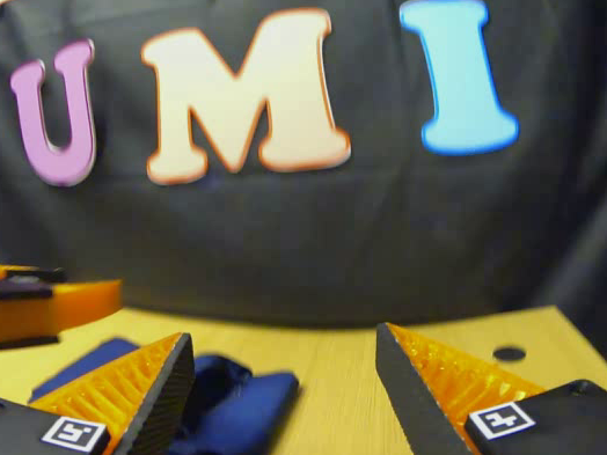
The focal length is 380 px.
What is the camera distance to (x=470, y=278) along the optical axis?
599 mm

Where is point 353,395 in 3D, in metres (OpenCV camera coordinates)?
(0.073, 0.272, 0.472)

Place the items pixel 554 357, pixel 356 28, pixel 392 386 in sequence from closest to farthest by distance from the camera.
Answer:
pixel 392 386
pixel 554 357
pixel 356 28

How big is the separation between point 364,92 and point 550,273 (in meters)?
0.514

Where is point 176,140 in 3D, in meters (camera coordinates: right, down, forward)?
(-0.231, -0.175, 0.625)

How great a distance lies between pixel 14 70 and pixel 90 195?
1.479 feet

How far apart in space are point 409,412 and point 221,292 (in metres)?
0.628

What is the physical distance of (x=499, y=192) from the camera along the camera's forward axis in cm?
54.3

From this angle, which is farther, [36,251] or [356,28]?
[36,251]

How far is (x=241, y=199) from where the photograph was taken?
0.629 m

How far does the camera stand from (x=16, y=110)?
665 mm

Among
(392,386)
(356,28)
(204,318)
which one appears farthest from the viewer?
(204,318)

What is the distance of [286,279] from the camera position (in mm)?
659

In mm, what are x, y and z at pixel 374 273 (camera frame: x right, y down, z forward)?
(122, 92, 624)

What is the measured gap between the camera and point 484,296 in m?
0.608

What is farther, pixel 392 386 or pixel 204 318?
pixel 204 318

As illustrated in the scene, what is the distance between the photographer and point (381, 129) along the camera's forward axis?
565mm

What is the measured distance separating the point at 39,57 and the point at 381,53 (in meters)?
0.771

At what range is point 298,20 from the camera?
0.565 metres

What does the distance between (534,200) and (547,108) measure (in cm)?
18.2

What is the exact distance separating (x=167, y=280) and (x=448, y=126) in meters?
0.624

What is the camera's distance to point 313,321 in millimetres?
680
